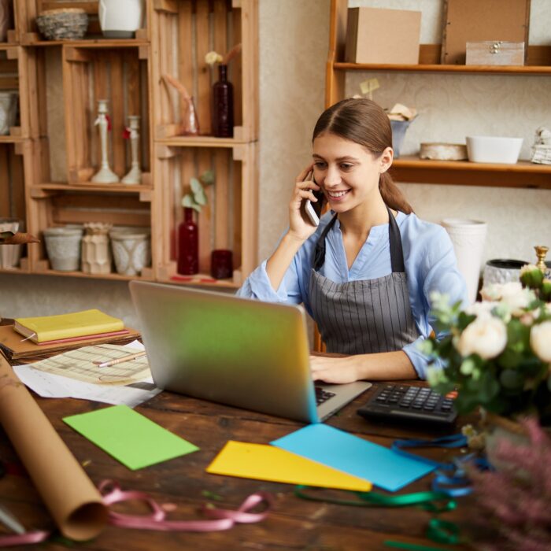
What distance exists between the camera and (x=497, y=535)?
0.93 meters

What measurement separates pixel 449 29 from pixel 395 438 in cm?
227

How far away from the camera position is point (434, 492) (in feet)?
3.52

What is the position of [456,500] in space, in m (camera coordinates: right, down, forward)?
(0.26, 0.32, 1.06)

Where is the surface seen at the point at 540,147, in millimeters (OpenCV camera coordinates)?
(1045, -504, 2900)

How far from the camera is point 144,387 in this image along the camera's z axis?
154 centimetres

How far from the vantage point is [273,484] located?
1.11 meters

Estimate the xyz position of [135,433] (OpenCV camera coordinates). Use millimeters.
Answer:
(-247, 280, 1303)

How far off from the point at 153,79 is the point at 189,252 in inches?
31.6

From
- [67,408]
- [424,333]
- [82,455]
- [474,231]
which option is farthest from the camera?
[474,231]

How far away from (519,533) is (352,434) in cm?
46

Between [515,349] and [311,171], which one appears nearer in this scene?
[515,349]

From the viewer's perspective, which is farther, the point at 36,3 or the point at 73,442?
the point at 36,3

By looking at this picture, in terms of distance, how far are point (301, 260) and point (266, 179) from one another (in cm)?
131

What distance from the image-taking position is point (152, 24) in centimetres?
322

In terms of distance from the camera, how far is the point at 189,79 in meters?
3.46

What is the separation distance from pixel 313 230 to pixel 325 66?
1.38m

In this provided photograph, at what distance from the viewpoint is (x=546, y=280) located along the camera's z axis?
1.25 m

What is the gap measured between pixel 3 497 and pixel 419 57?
2.63m

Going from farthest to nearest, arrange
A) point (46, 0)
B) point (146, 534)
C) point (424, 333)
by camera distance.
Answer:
point (46, 0)
point (424, 333)
point (146, 534)

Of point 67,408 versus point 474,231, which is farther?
point 474,231

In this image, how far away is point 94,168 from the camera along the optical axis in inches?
144

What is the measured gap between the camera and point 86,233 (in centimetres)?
358
